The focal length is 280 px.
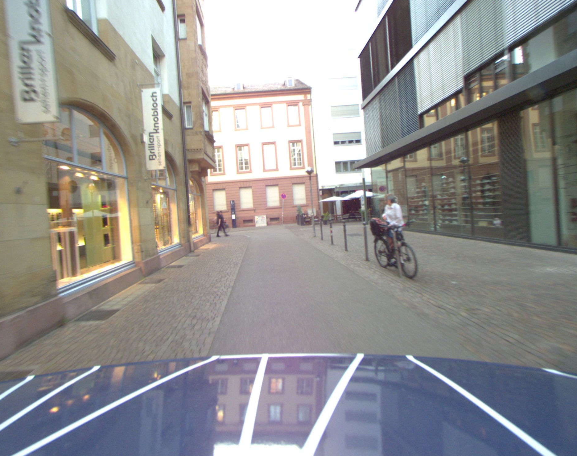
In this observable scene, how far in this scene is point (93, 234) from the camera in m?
6.27

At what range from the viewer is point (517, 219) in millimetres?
8197

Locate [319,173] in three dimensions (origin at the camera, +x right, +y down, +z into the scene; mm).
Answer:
(3002, -5636, 28811)

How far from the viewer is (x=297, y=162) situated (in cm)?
2868

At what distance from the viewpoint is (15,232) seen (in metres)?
3.24

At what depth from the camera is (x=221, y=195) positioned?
28215mm

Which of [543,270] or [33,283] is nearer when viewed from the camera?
[33,283]

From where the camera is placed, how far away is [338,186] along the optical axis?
29049 mm

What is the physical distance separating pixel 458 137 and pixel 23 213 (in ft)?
40.6

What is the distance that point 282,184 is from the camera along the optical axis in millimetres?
28497

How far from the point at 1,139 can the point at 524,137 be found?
10681mm

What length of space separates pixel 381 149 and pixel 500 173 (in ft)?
25.6

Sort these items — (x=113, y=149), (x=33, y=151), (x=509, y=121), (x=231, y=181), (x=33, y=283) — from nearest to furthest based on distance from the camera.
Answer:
(x=33, y=151) < (x=33, y=283) < (x=113, y=149) < (x=509, y=121) < (x=231, y=181)

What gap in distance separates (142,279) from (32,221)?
11.1 feet

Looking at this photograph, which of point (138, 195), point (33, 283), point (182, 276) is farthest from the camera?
point (182, 276)

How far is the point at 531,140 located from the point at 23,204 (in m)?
10.9

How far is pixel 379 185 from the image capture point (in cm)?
2949

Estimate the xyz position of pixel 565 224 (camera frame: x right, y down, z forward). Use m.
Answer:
(6.63, -0.10, 7.39)

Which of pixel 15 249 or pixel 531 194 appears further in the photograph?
pixel 531 194

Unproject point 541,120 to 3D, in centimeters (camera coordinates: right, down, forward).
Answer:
(636, -276, 757)

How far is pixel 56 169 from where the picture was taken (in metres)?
4.19

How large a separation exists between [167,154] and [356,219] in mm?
21629

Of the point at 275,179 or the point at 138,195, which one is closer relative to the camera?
the point at 138,195
